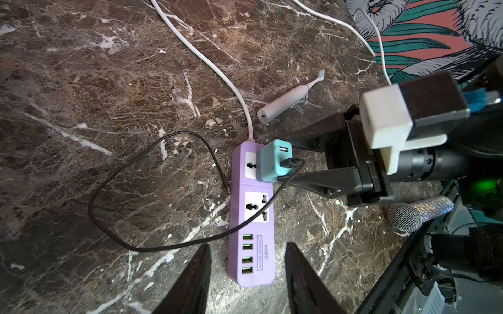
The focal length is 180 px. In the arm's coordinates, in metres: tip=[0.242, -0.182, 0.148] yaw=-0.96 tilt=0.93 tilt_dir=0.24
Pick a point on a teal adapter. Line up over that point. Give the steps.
Teal adapter: at (276, 152)
Going straight down, the gripper lands at: (198, 238)
Gap right in the picture ≈ 0.065 m
Gap up in the picture ≈ 0.085 m
Picture right, in the arm's axes = (cos(yaw), sin(yaw)) = (cos(-0.96), sin(-0.96)) = (0.574, -0.819)
Picture up, in the arm's axes = (-sin(yaw), cos(yaw)) = (0.819, 0.574)
Move = gap right × picture right + gap up × picture up = 0.065 × (0.574, -0.819) + 0.085 × (0.819, 0.574) = (0.107, -0.004) m
New position = tip + move = (0.242, -0.182) + (0.107, -0.004) = (0.349, -0.186) m
Length of the move = √(0.107² + (-0.004)²) = 0.107 m
Already lined up (within 0.02 m)? 0.107 ≥ 0.02, so no
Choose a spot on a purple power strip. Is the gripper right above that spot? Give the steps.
Purple power strip: at (252, 258)
Going straight down, the gripper lands at: (198, 238)
Gap right in the picture ≈ 0.057 m
Gap up in the picture ≈ -0.020 m
Picture right, in the arm's axes = (cos(yaw), sin(yaw)) = (cos(-0.96), sin(-0.96)) = (0.574, -0.819)
Picture up, in the arm's axes = (-sin(yaw), cos(yaw)) = (0.819, 0.574)
Move = gap right × picture right + gap up × picture up = 0.057 × (0.574, -0.819) + (-0.020) × (0.819, 0.574) = (0.016, -0.058) m
New position = tip + move = (0.242, -0.182) + (0.016, -0.058) = (0.258, -0.240) m
Length of the move = √(0.016² + (-0.058)²) = 0.060 m
Lined up (within 0.02 m)? 0.060 ≥ 0.02, so no
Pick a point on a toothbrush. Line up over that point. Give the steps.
Toothbrush: at (273, 109)
Going straight down, the gripper lands at: (198, 238)
Gap right in the picture ≈ 0.098 m
Gap up in the picture ≈ 0.178 m
Picture right, in the arm's axes = (cos(yaw), sin(yaw)) = (cos(-0.96), sin(-0.96)) = (0.574, -0.819)
Picture up, in the arm's axes = (-sin(yaw), cos(yaw)) = (0.819, 0.574)
Move = gap right × picture right + gap up × picture up = 0.098 × (0.574, -0.819) + 0.178 × (0.819, 0.574) = (0.202, 0.022) m
New position = tip + move = (0.242, -0.182) + (0.202, 0.022) = (0.444, -0.160) m
Length of the move = √(0.202² + 0.022²) = 0.203 m
Already lined up (within 0.02 m)? 0.203 ≥ 0.02, so no
